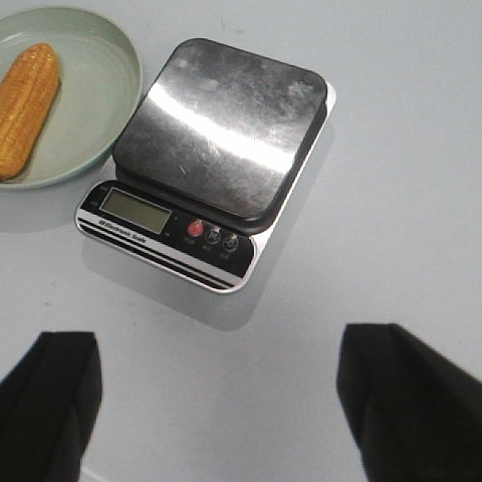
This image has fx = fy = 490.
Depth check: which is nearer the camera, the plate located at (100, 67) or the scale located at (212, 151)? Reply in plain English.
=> The scale, by the look of it.
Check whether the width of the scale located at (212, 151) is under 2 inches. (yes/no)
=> no
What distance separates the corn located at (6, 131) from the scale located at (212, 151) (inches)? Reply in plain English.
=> Looks like 6.6 inches.
